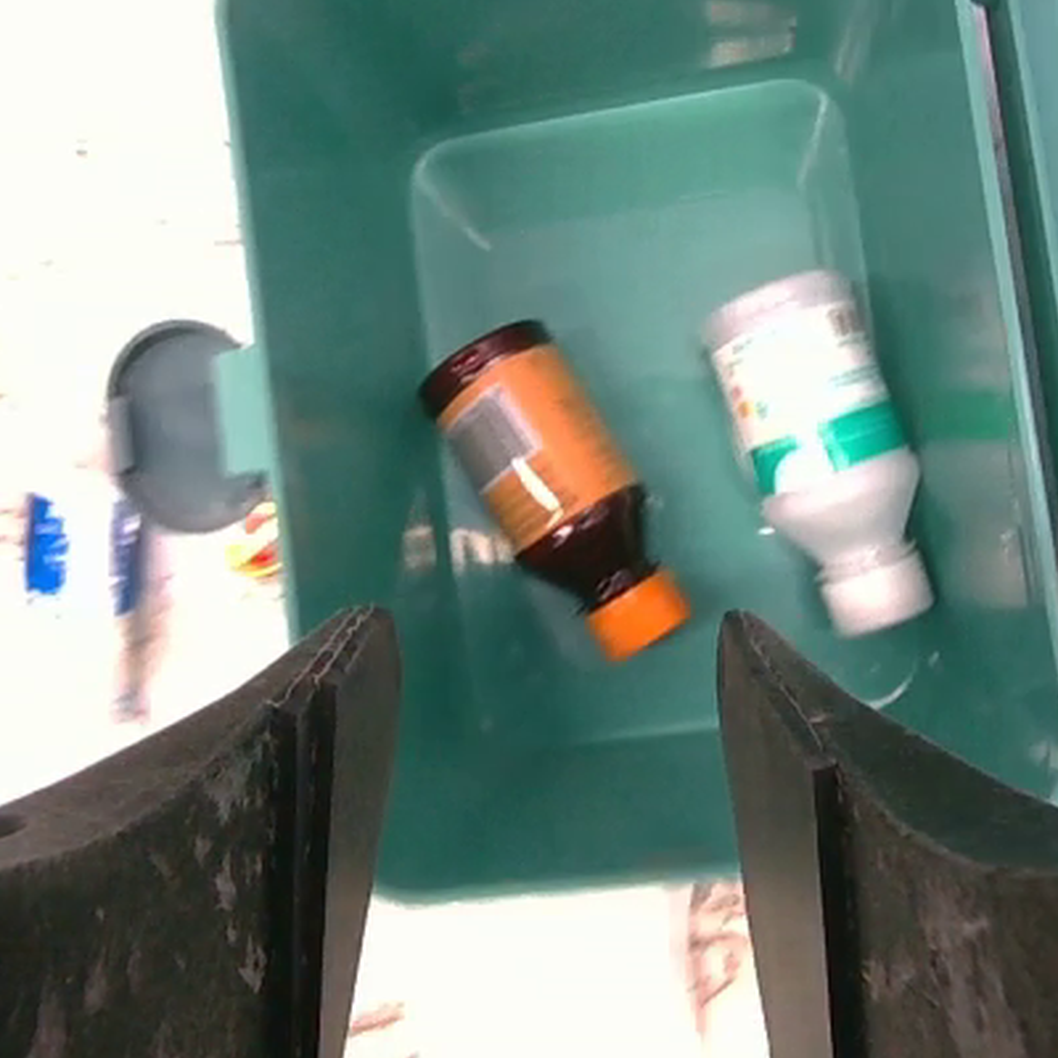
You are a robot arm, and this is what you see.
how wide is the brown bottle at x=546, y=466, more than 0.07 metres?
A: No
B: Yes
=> A
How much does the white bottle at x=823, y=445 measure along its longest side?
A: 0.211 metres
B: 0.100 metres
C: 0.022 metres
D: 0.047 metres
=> B
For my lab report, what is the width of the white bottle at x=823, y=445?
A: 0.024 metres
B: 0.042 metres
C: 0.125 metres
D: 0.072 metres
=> B
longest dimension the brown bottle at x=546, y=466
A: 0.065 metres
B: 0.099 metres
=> B
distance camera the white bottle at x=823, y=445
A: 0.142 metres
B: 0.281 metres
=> B
